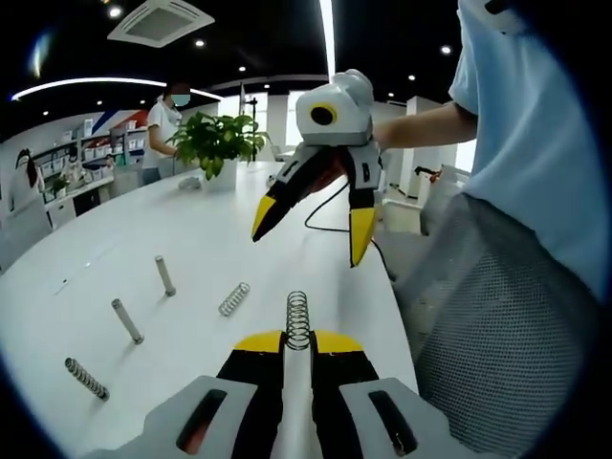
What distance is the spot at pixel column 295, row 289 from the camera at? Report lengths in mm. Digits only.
264
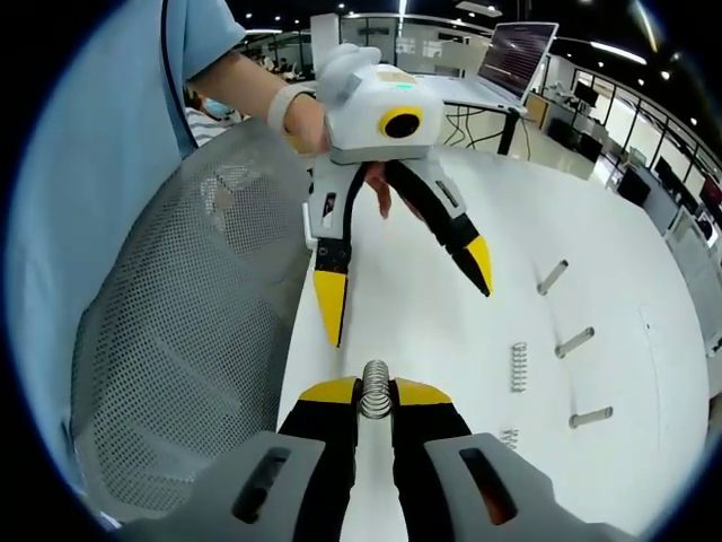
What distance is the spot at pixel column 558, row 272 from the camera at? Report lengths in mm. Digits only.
213
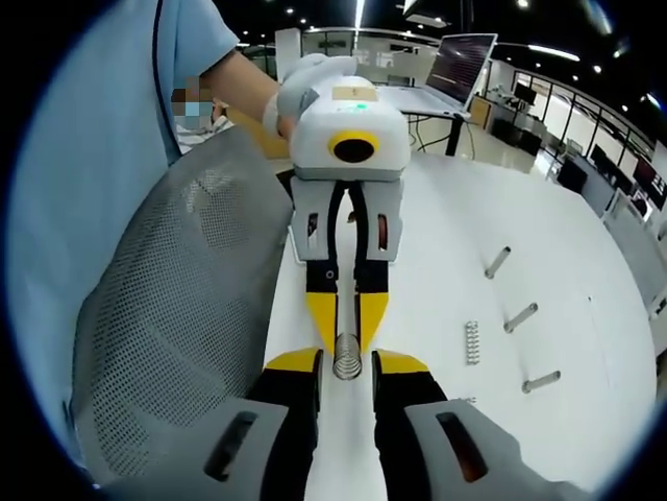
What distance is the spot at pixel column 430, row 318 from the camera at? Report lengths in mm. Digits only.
235
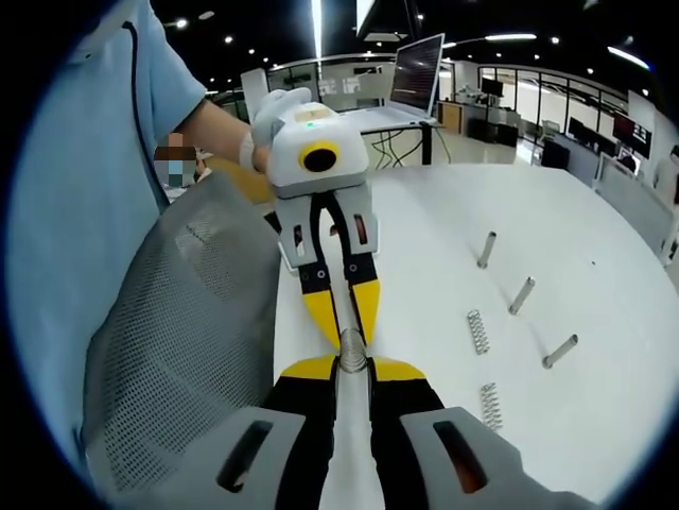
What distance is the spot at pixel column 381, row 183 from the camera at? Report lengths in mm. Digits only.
522
